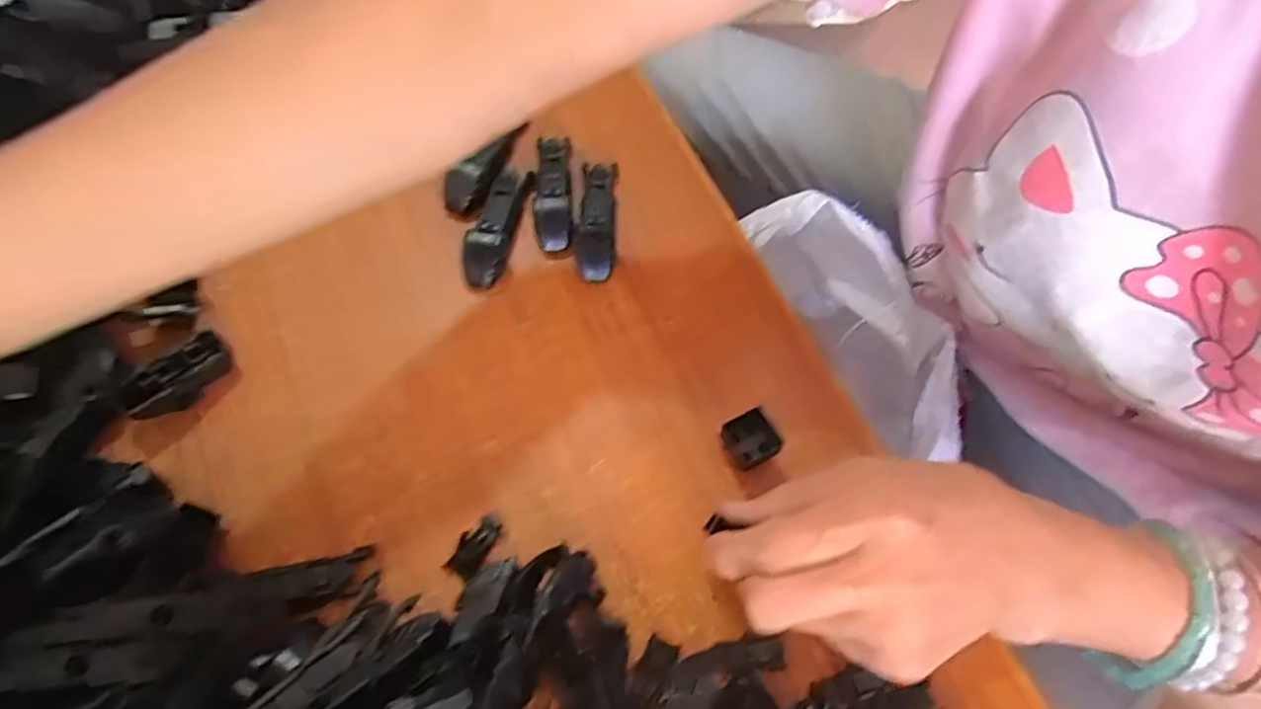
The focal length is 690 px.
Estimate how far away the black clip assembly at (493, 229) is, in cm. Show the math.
Edges: (511, 168), (473, 289)
Real span ≈ 6.3 cm
Span in the image = √((511 - 473)² + (289 - 168)²) = 127 px
Depth = focal length · real span / span in the image = 690 · 6.3 / 127 = 34.2 cm
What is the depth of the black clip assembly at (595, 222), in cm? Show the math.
Edges: (596, 163), (594, 282)
Real span ≈ 6.0 cm
Span in the image = √((596 - 594)² + (282 - 163)²) = 119 px
Depth = focal length · real span / span in the image = 690 · 6.0 / 119 = 34.8 cm
